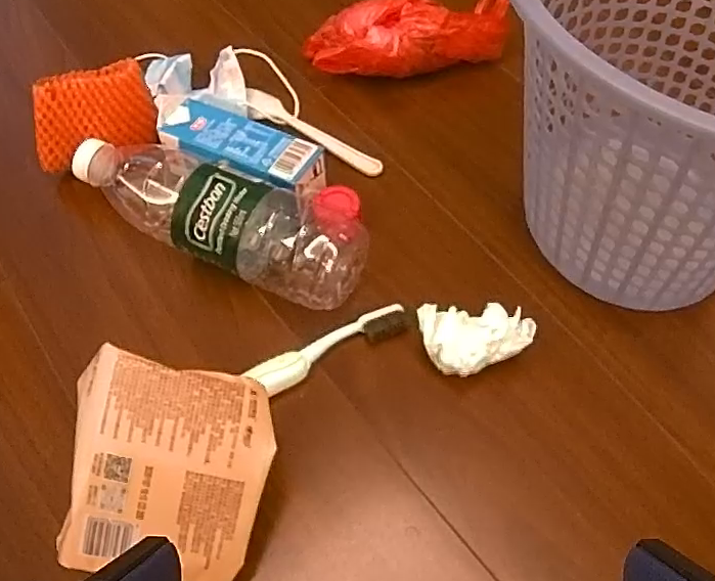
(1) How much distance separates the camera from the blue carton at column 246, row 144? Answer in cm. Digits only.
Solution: 47.7
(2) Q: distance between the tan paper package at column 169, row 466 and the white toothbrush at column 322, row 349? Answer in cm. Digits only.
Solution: 11.8
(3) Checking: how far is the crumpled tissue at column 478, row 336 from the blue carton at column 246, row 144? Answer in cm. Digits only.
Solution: 19.5
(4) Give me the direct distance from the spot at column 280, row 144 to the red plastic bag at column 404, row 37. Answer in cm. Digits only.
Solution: 13.8
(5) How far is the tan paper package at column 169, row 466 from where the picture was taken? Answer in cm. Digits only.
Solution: 37.7
